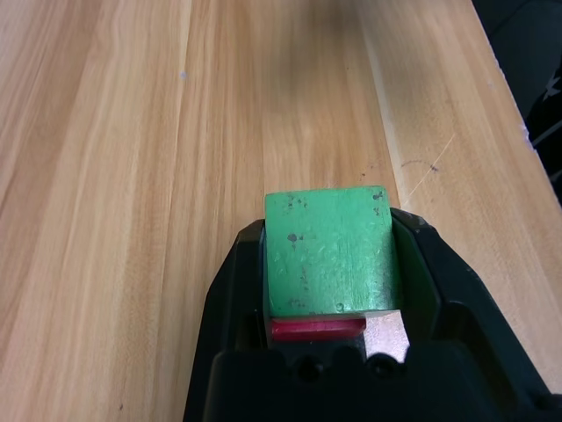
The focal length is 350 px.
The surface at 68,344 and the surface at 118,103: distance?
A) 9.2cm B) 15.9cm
B) 15.9cm
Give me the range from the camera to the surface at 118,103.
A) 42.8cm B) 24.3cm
B) 24.3cm
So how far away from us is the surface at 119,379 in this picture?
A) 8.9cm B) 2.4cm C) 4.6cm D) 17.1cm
D) 17.1cm
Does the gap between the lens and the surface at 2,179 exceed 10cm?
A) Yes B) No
A) Yes
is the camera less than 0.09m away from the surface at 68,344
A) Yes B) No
B) No
